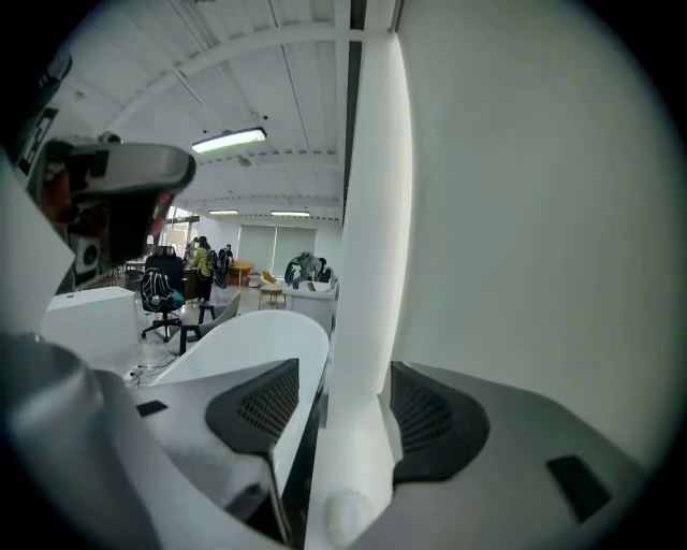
Tell which is farther away: the surface at <266, 157> or the surface at <352, 129>. Format: JSON Answer: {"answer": "surface at <266, 157>"}
Relative to the camera, is the surface at <237, 167> nearer than the surface at <405, 268>? Format: JSON Answer: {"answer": false}
Does the surface at <357, 336> lie farther from the camera than the surface at <327, 197>? Format: JSON Answer: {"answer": false}
What's the distance to the surface at <323, 143> from the camera position? Use m. Format: JSON Answer: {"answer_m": 1.99}
Could you tell me how far apart the surface at <357, 336> and the surface at <405, 268> really are? Use m. Format: JSON Answer: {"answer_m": 0.23}
distance the surface at <266, 157> and the surface at <323, 143>
Use m. Format: JSON Answer: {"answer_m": 1.07}
